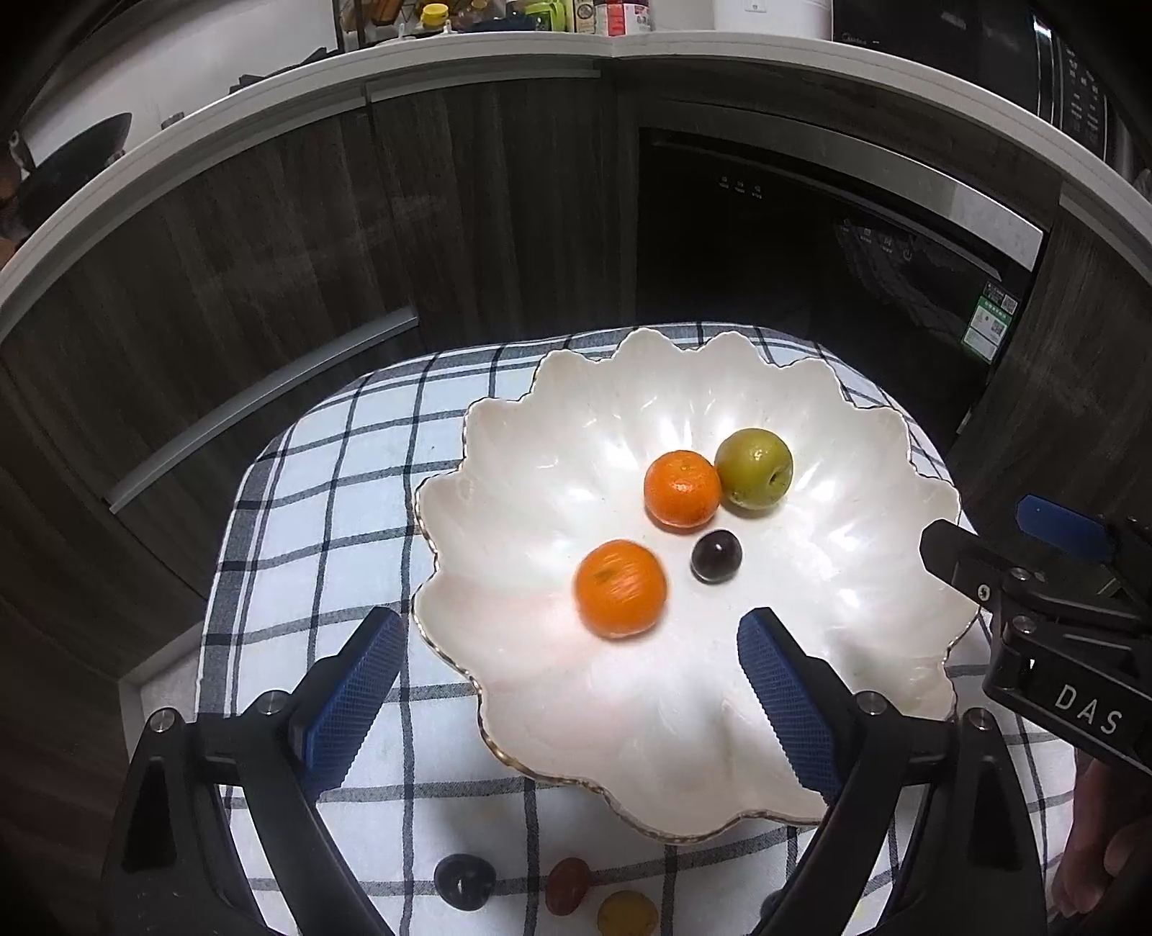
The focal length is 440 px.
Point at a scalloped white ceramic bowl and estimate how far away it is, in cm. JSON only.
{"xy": [654, 719], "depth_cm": 18.4}
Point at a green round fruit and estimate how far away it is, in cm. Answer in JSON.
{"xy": [754, 459], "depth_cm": 23.0}
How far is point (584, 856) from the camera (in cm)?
15.0
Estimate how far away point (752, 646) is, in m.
0.099
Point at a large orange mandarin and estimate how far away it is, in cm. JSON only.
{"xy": [621, 586], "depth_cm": 19.6}
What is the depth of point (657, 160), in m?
0.536
